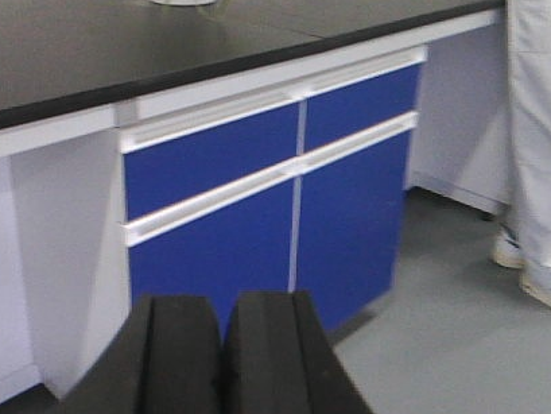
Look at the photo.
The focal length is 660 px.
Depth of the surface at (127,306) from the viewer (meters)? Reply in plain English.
The surface at (127,306) is at a depth of 1.003 meters.
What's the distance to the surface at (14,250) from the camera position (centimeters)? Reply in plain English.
From the viewpoint of this photo, the surface at (14,250) is 122.3 centimeters away.
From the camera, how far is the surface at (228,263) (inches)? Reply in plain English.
The distance from the camera to the surface at (228,263) is 45.4 inches.
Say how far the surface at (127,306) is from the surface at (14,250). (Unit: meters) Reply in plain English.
Measured in 3D, the distance from the surface at (127,306) to the surface at (14,250) is 0.351 meters.
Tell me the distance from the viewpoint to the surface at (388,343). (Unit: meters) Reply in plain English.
Seen from the camera, the surface at (388,343) lies at a depth of 1.617 meters.
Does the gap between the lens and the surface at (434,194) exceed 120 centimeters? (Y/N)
Y
